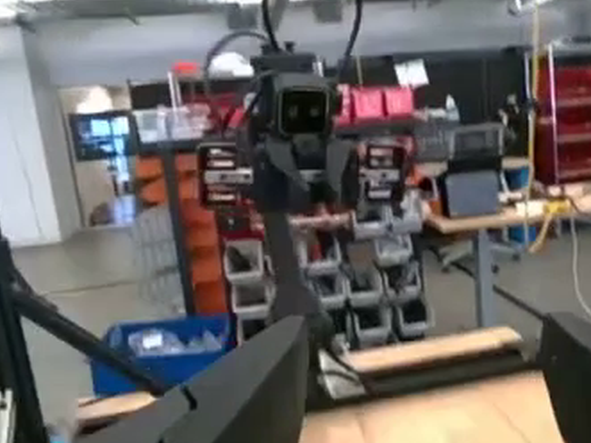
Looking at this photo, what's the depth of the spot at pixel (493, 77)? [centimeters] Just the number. 487.3
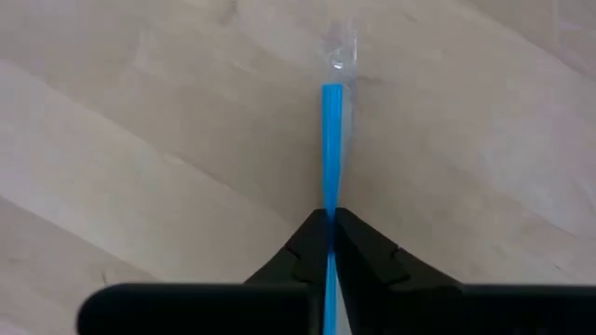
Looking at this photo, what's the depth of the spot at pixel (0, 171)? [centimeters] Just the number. 8.7
